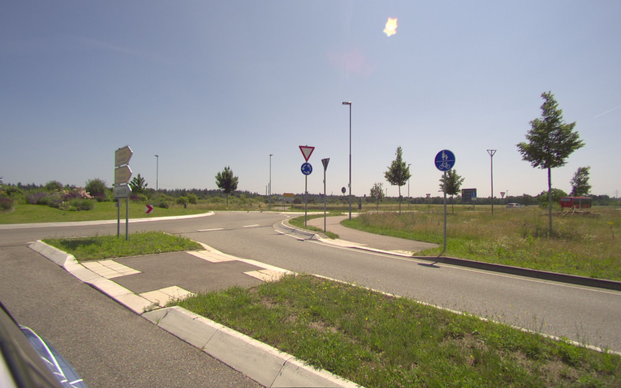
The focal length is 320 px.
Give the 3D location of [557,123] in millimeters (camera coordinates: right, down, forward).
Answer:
(9337, -2513, 11976)

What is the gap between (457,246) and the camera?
10.5 meters

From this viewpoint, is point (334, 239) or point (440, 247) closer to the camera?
point (440, 247)

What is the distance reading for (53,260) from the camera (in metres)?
7.25

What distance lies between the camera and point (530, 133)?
13.2 meters

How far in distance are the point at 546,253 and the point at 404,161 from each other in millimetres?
17329

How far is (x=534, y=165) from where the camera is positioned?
12.3 m

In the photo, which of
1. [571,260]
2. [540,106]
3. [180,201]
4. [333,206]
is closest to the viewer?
[571,260]

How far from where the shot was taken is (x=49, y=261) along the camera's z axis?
728 centimetres

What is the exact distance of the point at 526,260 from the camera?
7.75 metres

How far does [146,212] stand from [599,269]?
23976 millimetres

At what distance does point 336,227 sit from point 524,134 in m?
9.83

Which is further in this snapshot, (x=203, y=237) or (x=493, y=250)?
(x=203, y=237)

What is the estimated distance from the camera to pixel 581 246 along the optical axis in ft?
27.9

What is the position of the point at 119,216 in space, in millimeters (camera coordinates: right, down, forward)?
(-11551, 1412, 20064)

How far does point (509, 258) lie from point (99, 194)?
91.1ft

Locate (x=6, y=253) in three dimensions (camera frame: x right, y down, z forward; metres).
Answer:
(-7.70, 1.52, 8.30)

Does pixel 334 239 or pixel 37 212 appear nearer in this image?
pixel 334 239

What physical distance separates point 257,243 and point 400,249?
4.64 metres

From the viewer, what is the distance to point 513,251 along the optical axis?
8595 mm

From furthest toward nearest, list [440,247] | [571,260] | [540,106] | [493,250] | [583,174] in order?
1. [583,174]
2. [540,106]
3. [440,247]
4. [493,250]
5. [571,260]

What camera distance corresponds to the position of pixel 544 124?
12121 millimetres

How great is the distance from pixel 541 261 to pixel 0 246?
14633 millimetres
